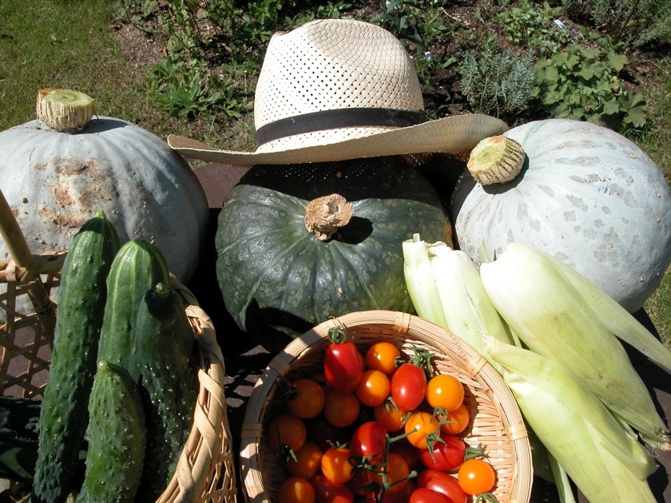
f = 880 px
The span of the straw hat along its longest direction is 0.303 m.
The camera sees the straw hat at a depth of 0.787 m.
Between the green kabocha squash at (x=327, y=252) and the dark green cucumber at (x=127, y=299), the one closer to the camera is the dark green cucumber.
